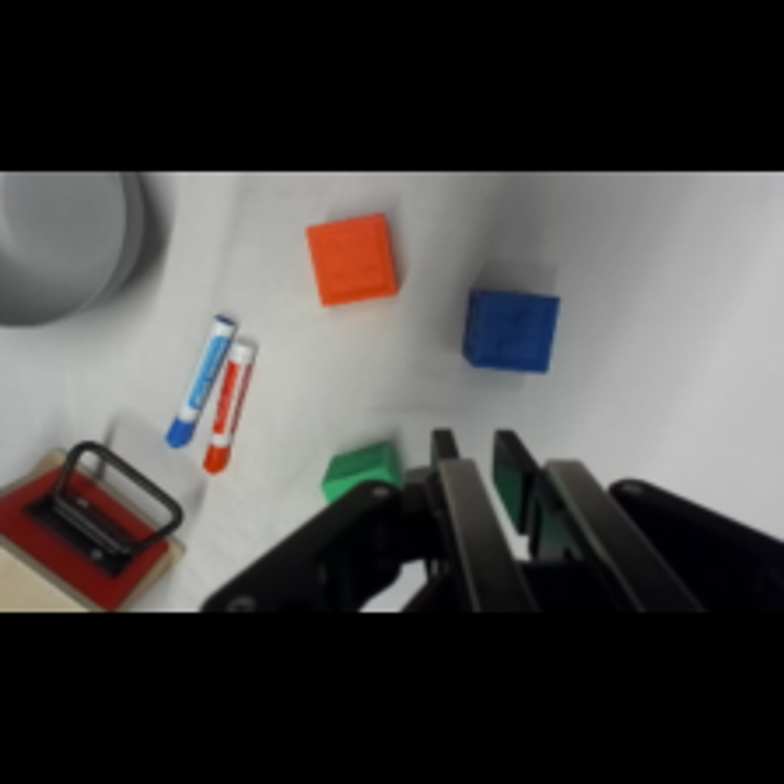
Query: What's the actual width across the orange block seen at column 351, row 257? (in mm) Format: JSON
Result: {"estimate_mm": 53}
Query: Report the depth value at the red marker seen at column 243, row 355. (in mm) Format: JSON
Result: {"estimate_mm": 342}
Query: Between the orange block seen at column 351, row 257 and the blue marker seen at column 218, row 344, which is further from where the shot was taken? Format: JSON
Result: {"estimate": "blue marker"}
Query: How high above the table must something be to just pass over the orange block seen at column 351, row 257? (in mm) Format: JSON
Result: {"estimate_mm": 48}
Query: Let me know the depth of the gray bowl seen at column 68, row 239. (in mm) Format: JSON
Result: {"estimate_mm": 335}
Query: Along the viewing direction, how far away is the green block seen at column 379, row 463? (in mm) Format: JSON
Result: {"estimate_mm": 333}
